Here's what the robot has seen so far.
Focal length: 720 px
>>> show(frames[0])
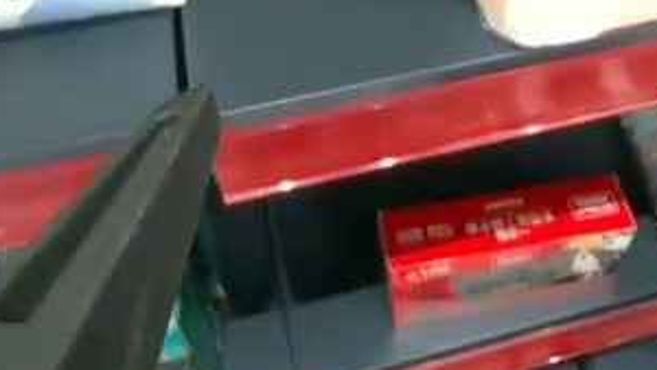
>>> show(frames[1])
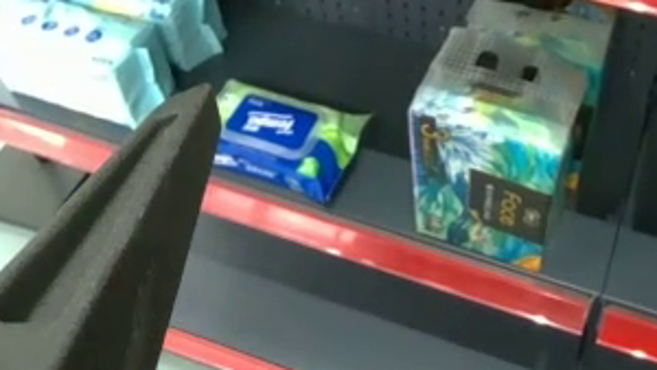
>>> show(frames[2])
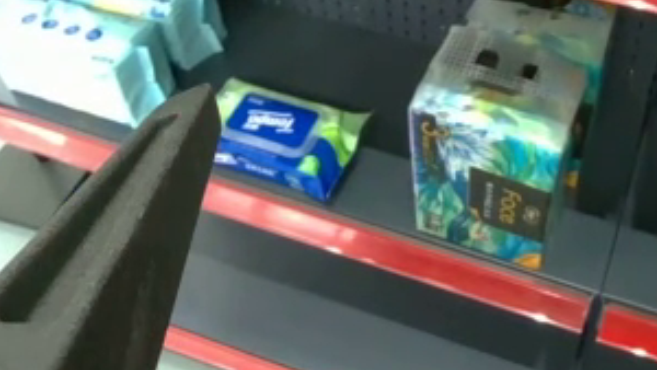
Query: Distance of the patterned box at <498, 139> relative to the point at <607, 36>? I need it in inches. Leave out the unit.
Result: 6.2
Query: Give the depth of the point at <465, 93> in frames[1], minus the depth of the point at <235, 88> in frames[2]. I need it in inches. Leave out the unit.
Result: -10.2
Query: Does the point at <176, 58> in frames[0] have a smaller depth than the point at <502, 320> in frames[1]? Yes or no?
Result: yes
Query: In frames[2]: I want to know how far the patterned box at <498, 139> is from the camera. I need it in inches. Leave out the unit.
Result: 22.6
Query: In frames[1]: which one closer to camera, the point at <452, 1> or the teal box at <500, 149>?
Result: teal box at <500, 149>
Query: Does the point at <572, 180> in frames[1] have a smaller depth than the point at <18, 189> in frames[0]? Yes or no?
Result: no
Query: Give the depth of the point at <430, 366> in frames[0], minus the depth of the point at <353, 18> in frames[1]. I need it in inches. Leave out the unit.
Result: -8.7
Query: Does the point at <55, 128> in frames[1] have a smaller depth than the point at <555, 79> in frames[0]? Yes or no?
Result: no
